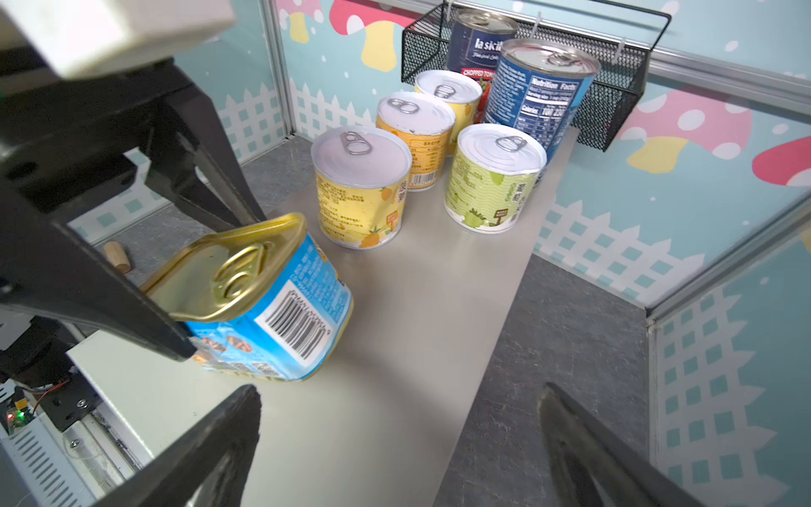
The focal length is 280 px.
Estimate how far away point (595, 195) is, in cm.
62.2
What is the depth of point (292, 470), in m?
0.140
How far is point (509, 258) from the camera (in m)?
0.244
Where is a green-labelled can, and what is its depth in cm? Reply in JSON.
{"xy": [499, 161], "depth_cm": 23.0}
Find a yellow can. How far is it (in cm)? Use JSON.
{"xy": [361, 157], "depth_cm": 21.2}
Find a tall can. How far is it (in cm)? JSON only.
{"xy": [412, 115], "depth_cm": 26.4}
